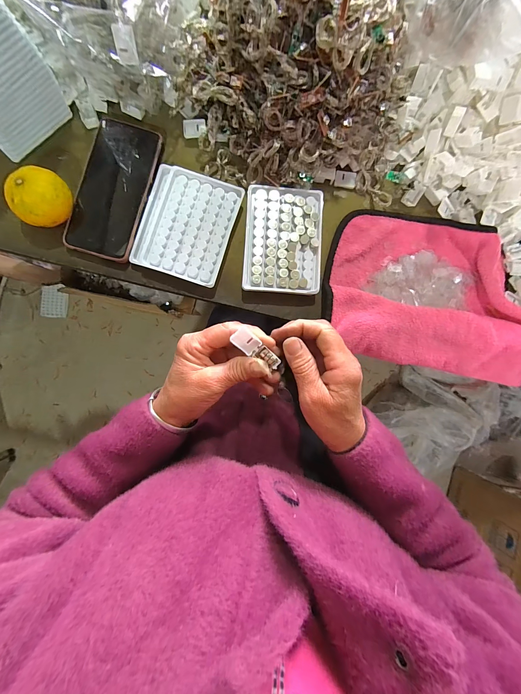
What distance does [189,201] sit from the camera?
0.337m

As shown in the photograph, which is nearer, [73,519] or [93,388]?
[73,519]

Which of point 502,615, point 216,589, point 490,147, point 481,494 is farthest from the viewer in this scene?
point 481,494

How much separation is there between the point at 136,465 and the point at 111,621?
133 millimetres

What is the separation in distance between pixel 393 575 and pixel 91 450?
297 millimetres

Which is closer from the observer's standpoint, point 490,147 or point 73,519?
point 73,519

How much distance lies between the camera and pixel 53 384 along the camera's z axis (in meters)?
1.057

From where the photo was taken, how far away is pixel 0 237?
0.329 m

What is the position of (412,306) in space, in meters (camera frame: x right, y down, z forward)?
(0.191, -0.051, 0.340)

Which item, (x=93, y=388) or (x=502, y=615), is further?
(x=93, y=388)

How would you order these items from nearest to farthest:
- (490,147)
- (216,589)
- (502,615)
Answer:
(216,589), (502,615), (490,147)

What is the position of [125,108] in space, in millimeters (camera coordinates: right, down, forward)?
(-167, -293, 333)

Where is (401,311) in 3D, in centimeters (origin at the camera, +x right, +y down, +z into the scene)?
(17.5, -4.4, 33.7)

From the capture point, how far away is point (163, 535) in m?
0.203

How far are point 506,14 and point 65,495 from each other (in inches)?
24.01

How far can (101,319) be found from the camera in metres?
1.059

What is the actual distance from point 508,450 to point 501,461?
5.6cm

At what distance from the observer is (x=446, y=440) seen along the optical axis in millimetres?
1024

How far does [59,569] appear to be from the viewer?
0.590 ft

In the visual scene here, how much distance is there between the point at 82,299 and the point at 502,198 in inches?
47.40

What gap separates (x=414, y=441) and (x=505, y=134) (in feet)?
3.133

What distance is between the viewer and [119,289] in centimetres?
82.3

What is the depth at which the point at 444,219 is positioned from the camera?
0.357 meters
